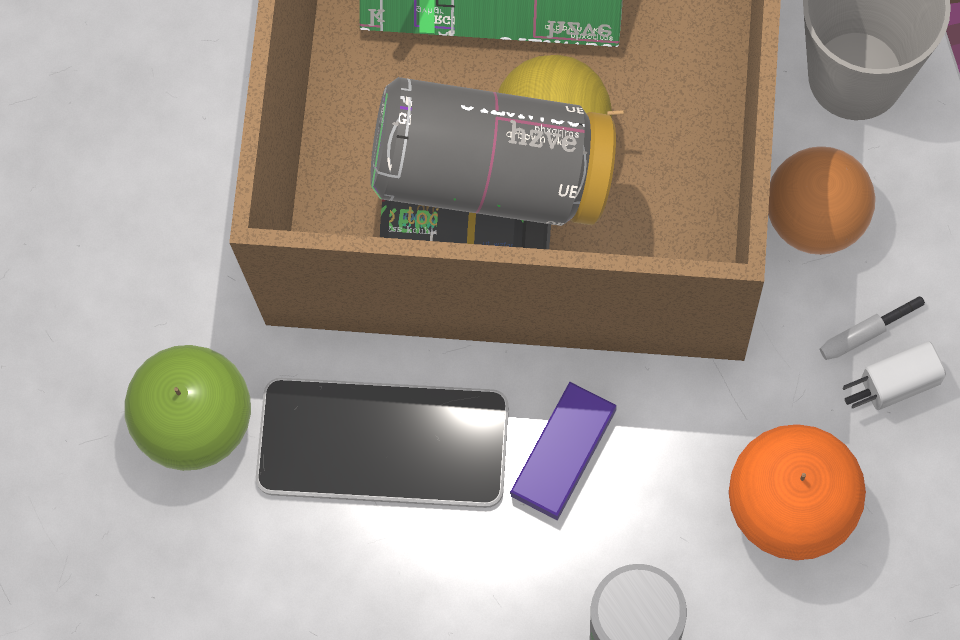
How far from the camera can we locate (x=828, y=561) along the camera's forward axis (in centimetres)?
149.6

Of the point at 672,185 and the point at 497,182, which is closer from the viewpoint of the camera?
the point at 497,182

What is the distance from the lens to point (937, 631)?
58.33 inches

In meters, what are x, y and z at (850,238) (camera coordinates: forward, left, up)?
(1.508, -0.226, 0.050)

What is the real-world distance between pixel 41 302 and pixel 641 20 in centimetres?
42.4

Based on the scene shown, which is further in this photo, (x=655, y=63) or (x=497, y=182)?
(x=655, y=63)

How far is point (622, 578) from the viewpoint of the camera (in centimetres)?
136.2

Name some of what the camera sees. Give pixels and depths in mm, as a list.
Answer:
- cup (870, 47): 1582 mm
- ball (821, 200): 1491 mm

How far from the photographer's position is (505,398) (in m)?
1.524

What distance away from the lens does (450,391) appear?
1.525 metres

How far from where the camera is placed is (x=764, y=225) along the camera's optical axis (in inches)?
54.25

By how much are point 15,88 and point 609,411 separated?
442 millimetres

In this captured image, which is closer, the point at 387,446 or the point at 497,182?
the point at 497,182

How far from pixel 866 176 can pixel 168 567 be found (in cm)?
48.9

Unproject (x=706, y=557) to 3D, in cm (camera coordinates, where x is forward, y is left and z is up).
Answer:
(149.9, -13.8, -14.4)

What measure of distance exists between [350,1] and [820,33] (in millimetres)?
304

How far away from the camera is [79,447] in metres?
1.533

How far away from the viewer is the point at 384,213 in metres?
1.500
